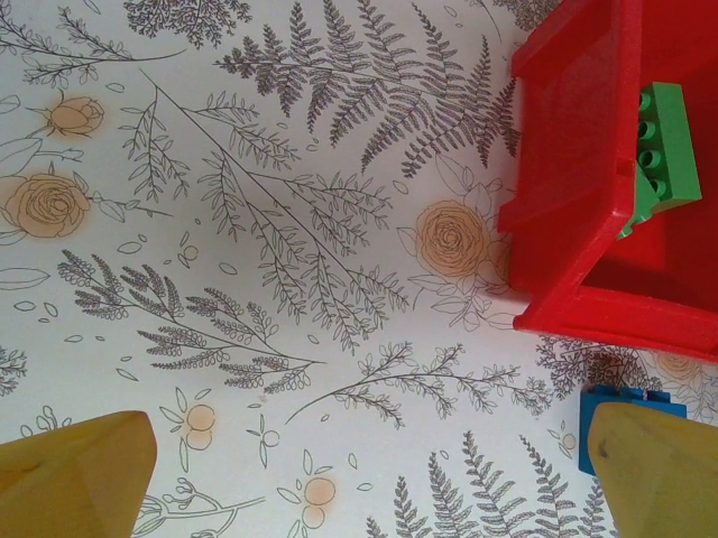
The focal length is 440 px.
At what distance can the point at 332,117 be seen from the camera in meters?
0.21

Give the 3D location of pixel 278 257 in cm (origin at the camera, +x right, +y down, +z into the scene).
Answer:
(-3.7, -0.6, 19.4)

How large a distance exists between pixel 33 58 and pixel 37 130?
3.2 centimetres

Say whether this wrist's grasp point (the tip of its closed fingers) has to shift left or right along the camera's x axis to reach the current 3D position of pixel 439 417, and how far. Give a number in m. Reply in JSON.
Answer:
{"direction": "right", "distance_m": 0.033}

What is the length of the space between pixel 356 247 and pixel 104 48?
5.51 inches

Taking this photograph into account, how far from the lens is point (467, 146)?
0.23 m

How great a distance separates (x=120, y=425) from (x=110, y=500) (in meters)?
0.01

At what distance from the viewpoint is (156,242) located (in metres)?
0.18

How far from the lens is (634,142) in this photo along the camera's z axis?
154 millimetres

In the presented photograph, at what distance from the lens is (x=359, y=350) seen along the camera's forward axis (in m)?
0.20

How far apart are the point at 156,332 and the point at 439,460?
135 millimetres

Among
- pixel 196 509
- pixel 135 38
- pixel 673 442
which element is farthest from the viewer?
pixel 135 38

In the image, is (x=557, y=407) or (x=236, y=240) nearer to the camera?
(x=236, y=240)

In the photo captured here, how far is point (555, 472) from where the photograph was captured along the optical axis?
21.2 centimetres

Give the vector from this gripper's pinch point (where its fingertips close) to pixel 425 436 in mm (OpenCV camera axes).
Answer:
(27, 42, 104)

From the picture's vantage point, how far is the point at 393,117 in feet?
0.72

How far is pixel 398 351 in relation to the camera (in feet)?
0.66

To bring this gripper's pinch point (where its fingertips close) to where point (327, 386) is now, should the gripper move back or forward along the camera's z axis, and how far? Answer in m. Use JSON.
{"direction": "forward", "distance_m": 0.096}

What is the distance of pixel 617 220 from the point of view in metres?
0.15

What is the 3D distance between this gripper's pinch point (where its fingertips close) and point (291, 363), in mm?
100

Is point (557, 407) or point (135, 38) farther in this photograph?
point (557, 407)

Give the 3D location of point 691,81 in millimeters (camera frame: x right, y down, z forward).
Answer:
(190, -109, 251)

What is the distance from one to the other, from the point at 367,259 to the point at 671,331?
0.14 m

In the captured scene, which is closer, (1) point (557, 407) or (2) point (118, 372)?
(2) point (118, 372)

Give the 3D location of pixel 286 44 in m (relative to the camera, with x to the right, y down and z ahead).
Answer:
(-0.037, -0.110, 0.211)

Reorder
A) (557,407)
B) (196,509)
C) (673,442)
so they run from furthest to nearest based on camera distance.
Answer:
1. (557,407)
2. (196,509)
3. (673,442)

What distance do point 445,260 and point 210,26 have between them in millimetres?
157
